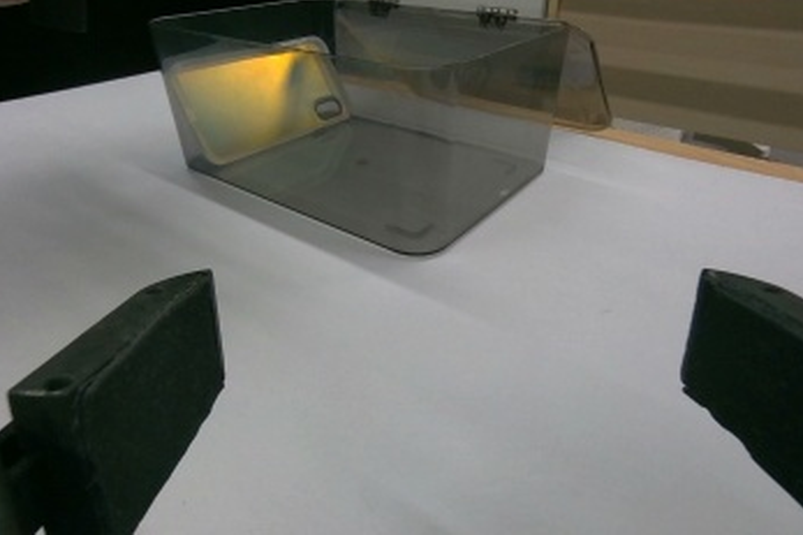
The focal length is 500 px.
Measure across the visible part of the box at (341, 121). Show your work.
Physical span ≈ 25.4 cm
Endpoints: (172, 107), (548, 139)
Span in the image = √((548 − 172)² + (139 − 107)²) = 377 px
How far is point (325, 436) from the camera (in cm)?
17.6
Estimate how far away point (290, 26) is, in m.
0.412
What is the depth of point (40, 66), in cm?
117.7
